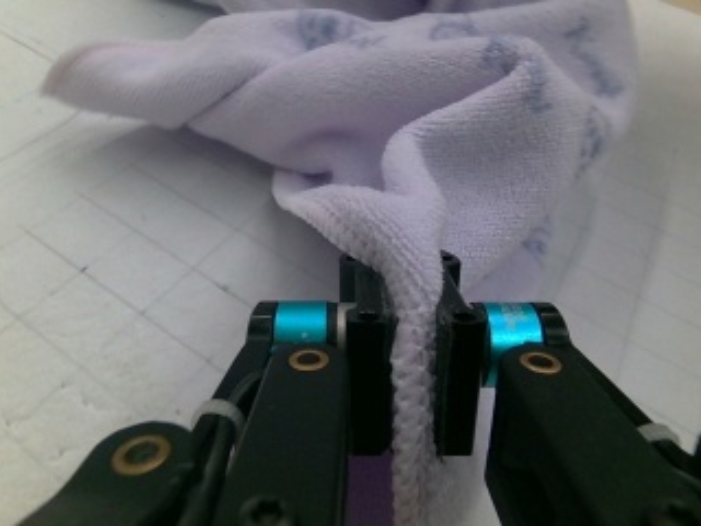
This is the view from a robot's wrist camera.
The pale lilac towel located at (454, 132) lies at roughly 0.123 m from the camera.
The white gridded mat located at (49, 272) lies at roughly 0.133 m from the camera.
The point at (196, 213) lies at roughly 0.154 m from the camera.
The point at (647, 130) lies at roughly 0.225 m from the camera.
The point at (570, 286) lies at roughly 0.157 m from the camera.
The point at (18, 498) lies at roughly 0.099 m from the camera.
